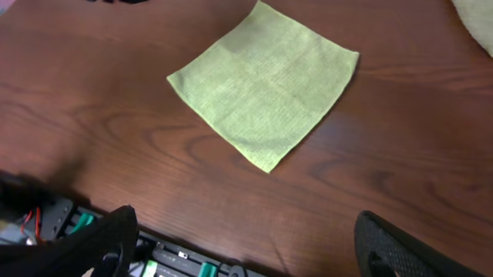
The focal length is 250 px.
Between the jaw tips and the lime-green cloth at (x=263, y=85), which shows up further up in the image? the lime-green cloth at (x=263, y=85)
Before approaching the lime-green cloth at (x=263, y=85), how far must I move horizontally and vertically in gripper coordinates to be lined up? 3.5 centimeters right and 4.1 centimeters down
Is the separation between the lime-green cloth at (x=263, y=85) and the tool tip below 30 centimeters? no
